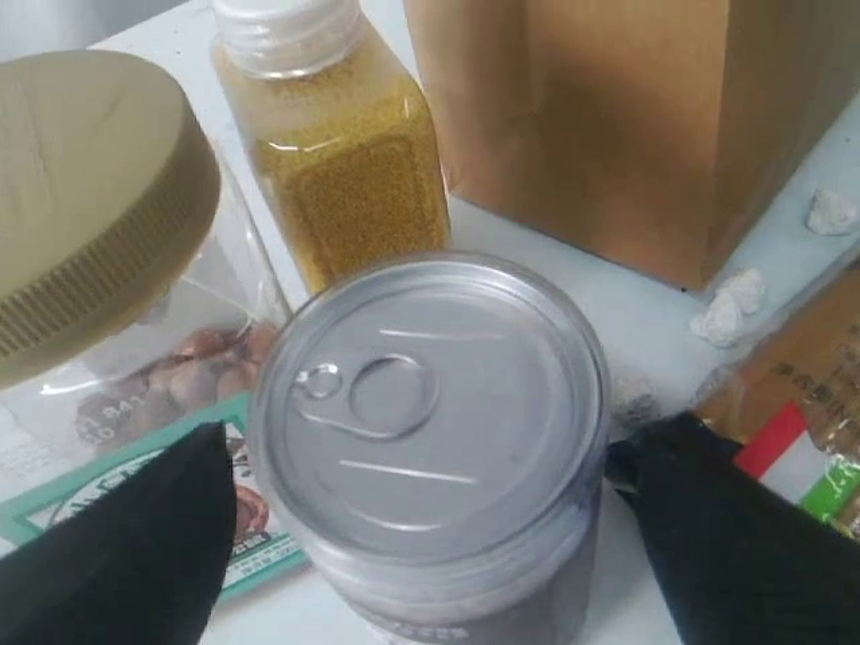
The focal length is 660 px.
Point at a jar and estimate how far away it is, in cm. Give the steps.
Pixel: (332, 117)
Edges: (249, 153), (419, 90)
Apparent size = √((419 − 249)² + (153 − 90)²) = 181 px
Physical size ≈ 5.2 cm
Distance = focal length × physical size / apparent size = 660 × 5.2 / 181 = 19.0 cm
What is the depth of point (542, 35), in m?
0.238
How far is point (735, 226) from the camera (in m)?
0.271
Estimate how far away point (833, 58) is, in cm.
28.3
